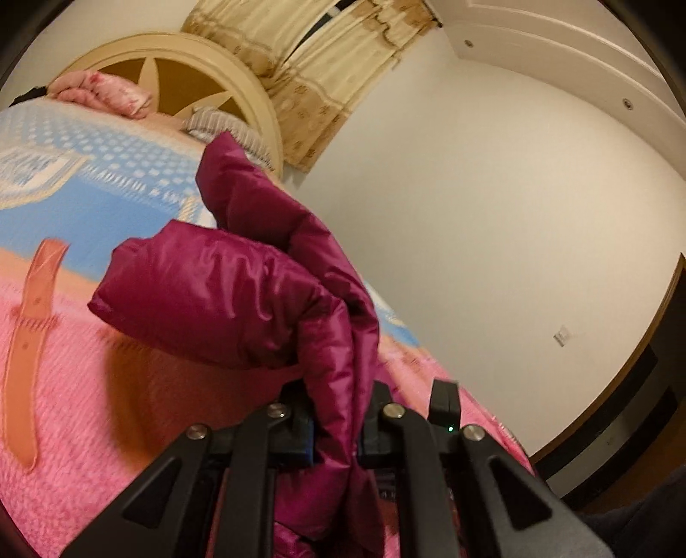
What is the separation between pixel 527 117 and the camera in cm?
108.0

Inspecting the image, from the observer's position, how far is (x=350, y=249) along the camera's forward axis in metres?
1.997

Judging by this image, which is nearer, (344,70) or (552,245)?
(552,245)

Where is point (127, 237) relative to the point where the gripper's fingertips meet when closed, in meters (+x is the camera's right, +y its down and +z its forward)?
(-0.321, -0.119, 0.177)

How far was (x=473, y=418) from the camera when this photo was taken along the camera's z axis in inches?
22.74

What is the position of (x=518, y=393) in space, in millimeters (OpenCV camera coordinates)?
(972, 540, 1071)

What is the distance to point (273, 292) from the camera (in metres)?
0.096

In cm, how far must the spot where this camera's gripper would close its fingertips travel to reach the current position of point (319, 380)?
4.5

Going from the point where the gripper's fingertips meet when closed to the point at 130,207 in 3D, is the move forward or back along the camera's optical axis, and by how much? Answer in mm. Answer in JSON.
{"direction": "forward", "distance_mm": 228}

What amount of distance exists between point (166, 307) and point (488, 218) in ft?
5.264

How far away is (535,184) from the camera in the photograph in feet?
3.591

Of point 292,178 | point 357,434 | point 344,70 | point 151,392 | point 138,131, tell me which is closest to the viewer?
point 357,434

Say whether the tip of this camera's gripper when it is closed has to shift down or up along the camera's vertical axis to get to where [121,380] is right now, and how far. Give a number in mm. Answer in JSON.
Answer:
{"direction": "down", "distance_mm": 43}

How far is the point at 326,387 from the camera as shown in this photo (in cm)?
8.4

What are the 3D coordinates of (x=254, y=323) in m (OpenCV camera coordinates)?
(-0.031, 0.012, 0.097)

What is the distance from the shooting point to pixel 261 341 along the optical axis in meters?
0.099

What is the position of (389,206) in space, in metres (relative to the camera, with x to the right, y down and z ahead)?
(0.391, -0.613, 1.797)

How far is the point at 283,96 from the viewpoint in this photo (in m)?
1.418

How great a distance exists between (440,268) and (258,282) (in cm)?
154.9

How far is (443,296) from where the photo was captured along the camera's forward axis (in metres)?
1.460

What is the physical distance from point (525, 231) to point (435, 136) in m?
0.960

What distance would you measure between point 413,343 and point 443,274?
81.7 cm

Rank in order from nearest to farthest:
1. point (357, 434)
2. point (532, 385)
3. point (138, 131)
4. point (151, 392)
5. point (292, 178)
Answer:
point (357, 434), point (151, 392), point (138, 131), point (532, 385), point (292, 178)

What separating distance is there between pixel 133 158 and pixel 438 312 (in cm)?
159.7

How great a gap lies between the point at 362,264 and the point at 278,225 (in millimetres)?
1804

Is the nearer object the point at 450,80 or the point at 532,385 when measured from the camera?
the point at 532,385

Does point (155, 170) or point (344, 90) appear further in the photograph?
point (344, 90)
